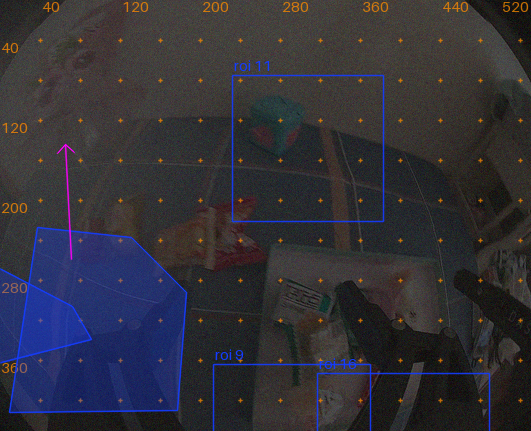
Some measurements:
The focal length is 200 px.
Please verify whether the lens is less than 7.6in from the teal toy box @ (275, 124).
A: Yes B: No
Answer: B
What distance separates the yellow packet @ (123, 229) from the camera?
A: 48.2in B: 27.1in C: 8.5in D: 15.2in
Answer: C
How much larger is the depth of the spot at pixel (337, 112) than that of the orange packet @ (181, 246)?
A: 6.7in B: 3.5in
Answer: A
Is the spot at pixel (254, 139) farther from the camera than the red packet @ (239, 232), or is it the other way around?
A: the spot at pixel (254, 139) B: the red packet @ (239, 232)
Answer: A
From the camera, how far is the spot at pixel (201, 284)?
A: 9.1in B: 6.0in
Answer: A
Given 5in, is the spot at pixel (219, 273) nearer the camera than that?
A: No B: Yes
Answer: A
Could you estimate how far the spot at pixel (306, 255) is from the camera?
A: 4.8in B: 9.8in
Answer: B
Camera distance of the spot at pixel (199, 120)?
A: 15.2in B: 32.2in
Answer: A
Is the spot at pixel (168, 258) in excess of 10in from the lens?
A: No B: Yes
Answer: A
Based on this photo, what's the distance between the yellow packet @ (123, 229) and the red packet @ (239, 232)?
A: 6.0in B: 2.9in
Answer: A
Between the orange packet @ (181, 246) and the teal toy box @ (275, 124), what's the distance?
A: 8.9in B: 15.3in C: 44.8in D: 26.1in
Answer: A
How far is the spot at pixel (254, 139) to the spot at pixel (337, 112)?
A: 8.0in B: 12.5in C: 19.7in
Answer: A
